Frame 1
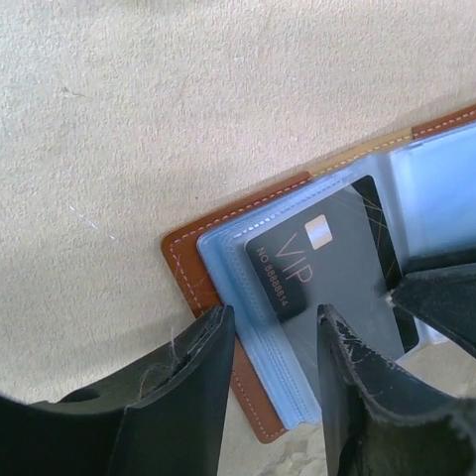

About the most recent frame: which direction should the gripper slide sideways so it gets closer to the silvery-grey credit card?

right

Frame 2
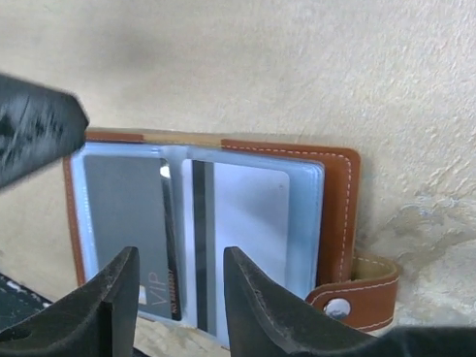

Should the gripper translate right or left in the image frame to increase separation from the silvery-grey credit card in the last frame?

right

